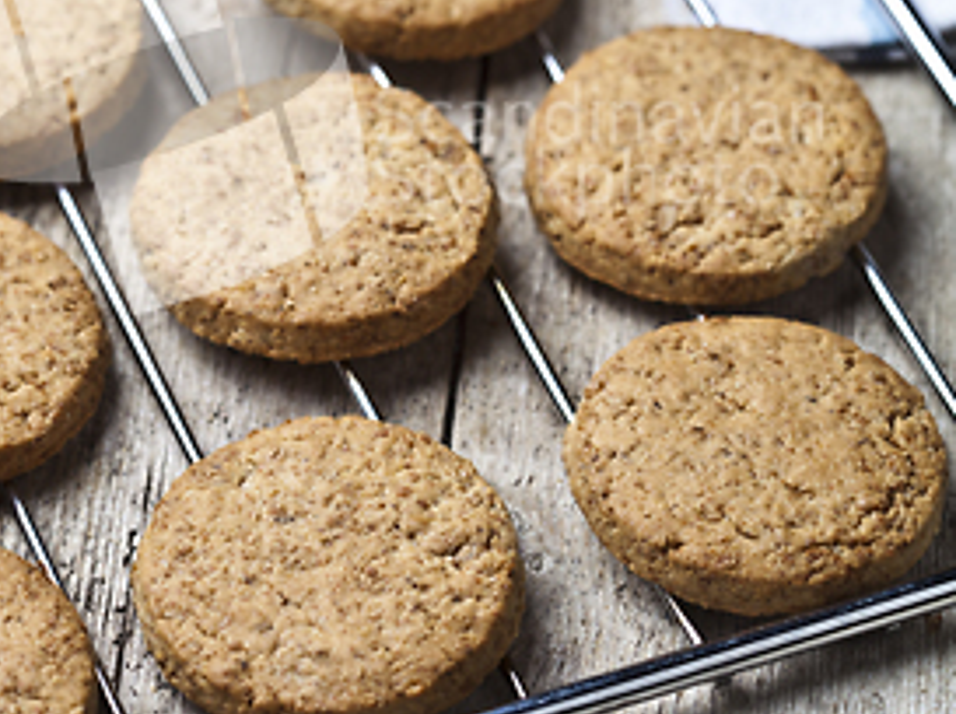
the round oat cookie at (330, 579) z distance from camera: 46.1 cm.
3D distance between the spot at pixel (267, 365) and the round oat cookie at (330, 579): 5.8 cm.
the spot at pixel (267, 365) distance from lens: 50.8 cm.
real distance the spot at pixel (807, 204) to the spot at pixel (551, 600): 9.0 cm.
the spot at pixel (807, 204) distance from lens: 51.1 cm.
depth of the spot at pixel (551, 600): 47.9 cm.
